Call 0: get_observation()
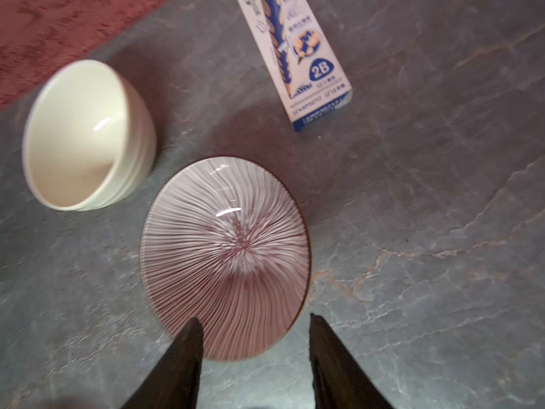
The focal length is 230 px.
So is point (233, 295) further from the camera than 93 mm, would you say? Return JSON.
{"value": true}
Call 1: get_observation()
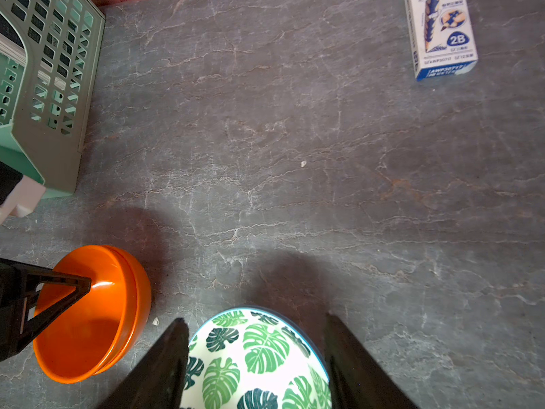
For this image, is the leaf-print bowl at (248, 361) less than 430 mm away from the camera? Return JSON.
{"value": true}
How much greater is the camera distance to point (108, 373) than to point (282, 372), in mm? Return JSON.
{"value_mm": 50}
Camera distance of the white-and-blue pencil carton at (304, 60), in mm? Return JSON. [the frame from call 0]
{"value_mm": 179}
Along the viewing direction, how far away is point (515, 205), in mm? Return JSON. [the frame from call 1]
{"value_mm": 220}
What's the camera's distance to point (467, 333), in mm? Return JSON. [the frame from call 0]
{"value_mm": 157}
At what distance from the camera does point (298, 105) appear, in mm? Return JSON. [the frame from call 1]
{"value_mm": 282}
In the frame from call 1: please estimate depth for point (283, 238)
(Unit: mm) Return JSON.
{"value_mm": 251}
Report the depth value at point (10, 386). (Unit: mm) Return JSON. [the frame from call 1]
{"value_mm": 274}
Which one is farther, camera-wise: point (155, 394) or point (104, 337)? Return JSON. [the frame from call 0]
{"value": "point (104, 337)"}
